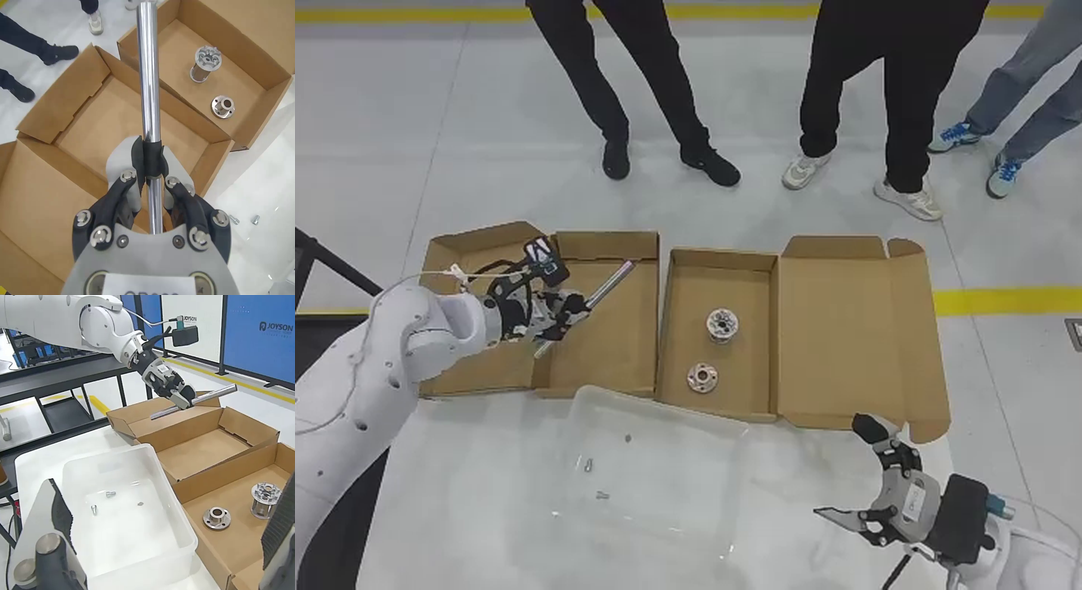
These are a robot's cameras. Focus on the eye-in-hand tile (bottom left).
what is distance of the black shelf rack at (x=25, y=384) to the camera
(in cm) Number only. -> 90.0
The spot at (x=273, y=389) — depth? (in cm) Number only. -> 242.4
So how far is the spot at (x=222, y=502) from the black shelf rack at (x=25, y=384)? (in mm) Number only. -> 803
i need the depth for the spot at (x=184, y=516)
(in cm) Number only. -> 34.7
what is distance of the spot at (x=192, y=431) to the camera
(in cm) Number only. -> 71.0
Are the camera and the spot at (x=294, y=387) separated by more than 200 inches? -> no
